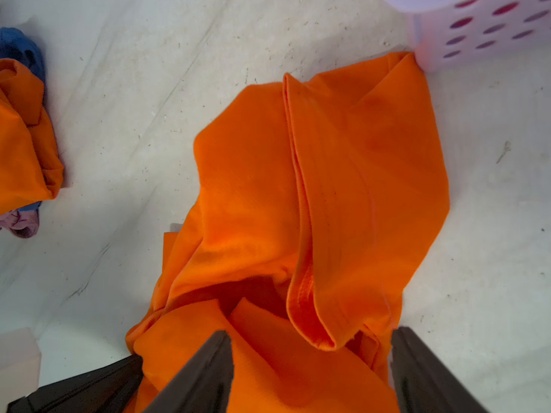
For alignment with the white perforated basket at pixel (478, 18), how should the TCP move sideways and vertically in the tool frame (cm)?
Answer: Move the gripper 6.6 cm to the right and 10.2 cm up.
quick check: the cloth at pixel (13, 169) left or right of the tool tip
Answer: Left for the cloth at pixel (13, 169).
Give me the depth of the white perforated basket at pixel (478, 18). Measure in cm.
Answer: Looks like 10.1 cm.
Along the gripper's forward direction, how far do the fingertips have left to the cloth at pixel (13, 169) (cm)?
Answer: 20.4 cm forward.
